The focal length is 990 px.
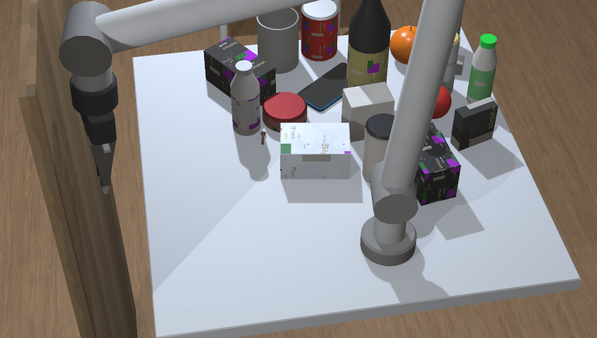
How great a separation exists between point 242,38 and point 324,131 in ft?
5.655

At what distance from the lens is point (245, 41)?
134.26 inches

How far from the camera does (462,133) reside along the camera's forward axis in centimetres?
178.6

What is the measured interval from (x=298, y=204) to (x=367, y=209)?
0.120 metres

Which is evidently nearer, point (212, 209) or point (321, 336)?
point (212, 209)

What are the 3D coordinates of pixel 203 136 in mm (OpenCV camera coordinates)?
(-177, -61, 1844)

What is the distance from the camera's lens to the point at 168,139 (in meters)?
1.837

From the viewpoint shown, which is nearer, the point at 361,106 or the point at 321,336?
the point at 361,106

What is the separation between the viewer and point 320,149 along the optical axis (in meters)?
1.728

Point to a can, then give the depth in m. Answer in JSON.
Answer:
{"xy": [284, 110], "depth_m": 1.844}

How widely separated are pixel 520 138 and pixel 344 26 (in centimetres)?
77.9

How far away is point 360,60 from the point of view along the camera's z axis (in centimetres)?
179.5

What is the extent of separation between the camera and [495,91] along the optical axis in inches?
127.13

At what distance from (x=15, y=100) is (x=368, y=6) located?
1790 millimetres

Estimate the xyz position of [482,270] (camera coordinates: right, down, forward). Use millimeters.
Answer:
(302, 167, 1619)

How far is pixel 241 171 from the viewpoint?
1779 mm

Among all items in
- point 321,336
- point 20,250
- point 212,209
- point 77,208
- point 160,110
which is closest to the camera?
point 77,208

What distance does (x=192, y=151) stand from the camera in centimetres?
181.5
